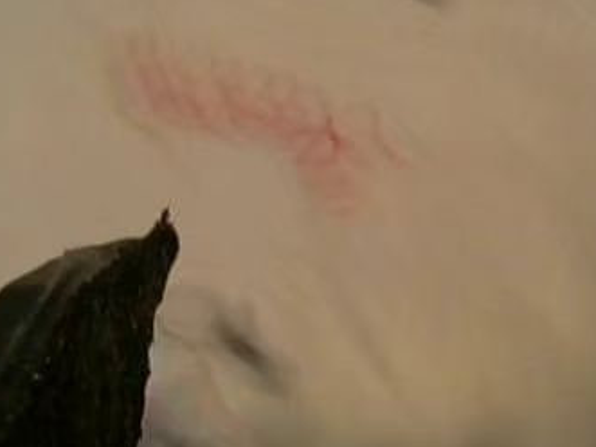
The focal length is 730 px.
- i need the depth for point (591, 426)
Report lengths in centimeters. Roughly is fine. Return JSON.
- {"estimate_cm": 30}
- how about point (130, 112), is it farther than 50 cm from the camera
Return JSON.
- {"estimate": false}
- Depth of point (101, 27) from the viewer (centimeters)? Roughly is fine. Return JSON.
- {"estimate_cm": 39}
